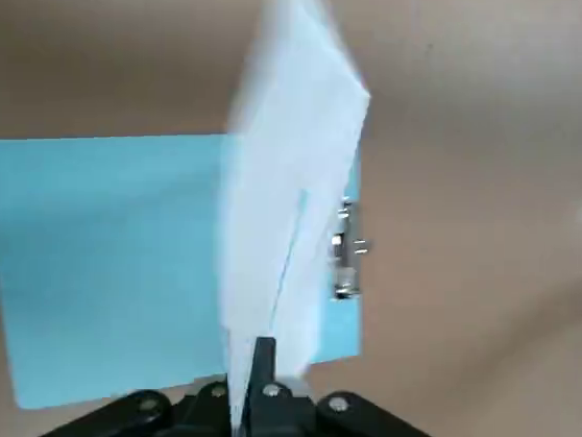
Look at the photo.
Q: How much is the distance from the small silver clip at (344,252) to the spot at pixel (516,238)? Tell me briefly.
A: approx 20.5 cm
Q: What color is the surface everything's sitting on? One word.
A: Tan
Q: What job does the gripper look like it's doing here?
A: Moving a sheet of paper
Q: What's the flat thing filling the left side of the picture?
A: It's a flat, light blue rectangular board or folder, probably a clipboard.
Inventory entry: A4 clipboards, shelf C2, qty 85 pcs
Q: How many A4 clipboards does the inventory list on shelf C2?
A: The entry lists 85 pcs on shelf C2.
